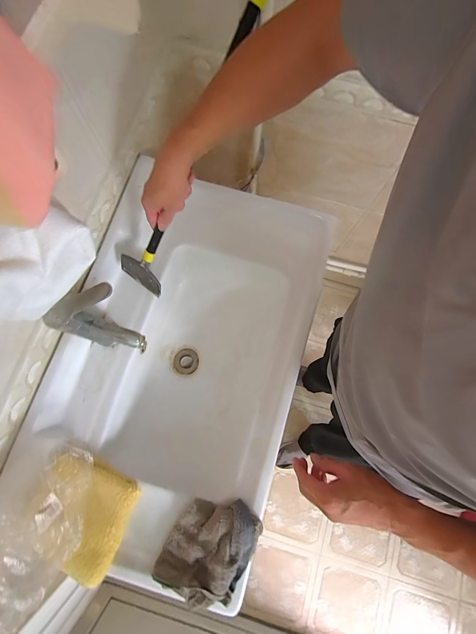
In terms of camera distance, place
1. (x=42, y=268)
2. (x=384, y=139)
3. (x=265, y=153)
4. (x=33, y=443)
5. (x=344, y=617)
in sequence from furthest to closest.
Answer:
(x=344, y=617)
(x=265, y=153)
(x=384, y=139)
(x=33, y=443)
(x=42, y=268)

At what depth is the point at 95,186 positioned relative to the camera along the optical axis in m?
0.534

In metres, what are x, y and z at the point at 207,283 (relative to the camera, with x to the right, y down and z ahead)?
(-0.073, -0.080, 0.695)

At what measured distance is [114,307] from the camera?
61.7 centimetres

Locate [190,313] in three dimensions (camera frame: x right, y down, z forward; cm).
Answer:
(-12.0, -0.8, 72.4)

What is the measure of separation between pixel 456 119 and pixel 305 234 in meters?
0.447

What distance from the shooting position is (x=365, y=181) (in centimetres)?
84.5

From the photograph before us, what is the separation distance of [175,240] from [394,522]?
2.004ft

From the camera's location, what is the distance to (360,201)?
93.7 cm

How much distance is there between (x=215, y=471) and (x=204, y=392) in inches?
7.38

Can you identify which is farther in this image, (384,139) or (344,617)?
(344,617)

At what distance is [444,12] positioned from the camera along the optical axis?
22.1 cm

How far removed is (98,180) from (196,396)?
499 mm

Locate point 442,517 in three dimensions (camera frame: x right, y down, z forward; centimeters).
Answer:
(23.9, 23.5, 32.7)

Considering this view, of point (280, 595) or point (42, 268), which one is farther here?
point (280, 595)

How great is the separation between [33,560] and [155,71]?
943mm

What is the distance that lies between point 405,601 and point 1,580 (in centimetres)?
152.9

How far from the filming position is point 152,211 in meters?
0.497

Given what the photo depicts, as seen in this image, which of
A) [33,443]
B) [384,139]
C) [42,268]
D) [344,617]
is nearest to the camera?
[42,268]

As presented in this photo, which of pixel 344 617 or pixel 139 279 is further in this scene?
pixel 344 617

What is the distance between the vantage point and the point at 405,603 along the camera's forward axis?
1151mm

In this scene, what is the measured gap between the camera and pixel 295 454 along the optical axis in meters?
1.213

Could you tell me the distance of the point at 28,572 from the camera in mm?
380
